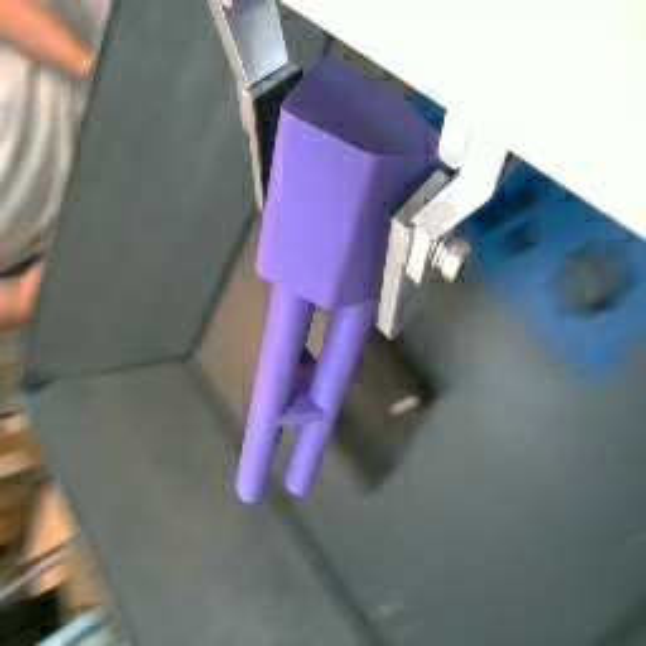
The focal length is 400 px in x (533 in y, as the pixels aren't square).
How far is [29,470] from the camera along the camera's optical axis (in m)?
2.39

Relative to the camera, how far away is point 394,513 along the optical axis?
43.6cm

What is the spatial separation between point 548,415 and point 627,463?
0.06 m

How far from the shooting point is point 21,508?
7.837 feet

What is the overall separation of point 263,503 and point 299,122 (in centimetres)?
45.6

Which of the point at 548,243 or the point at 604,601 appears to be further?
the point at 604,601

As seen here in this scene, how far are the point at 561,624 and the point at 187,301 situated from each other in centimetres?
50.2

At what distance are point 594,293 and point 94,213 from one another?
54.6 centimetres

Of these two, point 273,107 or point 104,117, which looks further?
point 104,117

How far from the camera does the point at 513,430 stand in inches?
14.60

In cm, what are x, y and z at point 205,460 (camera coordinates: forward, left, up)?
(52.7, 14.7, -13.9)

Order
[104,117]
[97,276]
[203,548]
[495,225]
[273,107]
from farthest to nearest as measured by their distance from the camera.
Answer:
[97,276], [203,548], [104,117], [495,225], [273,107]

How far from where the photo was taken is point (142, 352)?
57.3 centimetres

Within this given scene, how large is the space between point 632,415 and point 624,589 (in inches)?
4.44

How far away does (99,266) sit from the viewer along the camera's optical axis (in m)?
0.52

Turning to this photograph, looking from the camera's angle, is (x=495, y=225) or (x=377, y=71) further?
(x=377, y=71)

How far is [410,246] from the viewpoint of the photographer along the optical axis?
10.3 centimetres

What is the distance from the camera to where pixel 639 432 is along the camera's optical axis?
12.72 inches

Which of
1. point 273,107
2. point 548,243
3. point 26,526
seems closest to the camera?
point 273,107

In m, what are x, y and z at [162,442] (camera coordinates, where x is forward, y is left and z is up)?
(0.536, 0.209, -0.123)

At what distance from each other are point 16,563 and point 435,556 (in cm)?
281.9

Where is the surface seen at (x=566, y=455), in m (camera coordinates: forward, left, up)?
(0.350, -0.225, -0.089)

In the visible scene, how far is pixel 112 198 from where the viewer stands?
488 mm
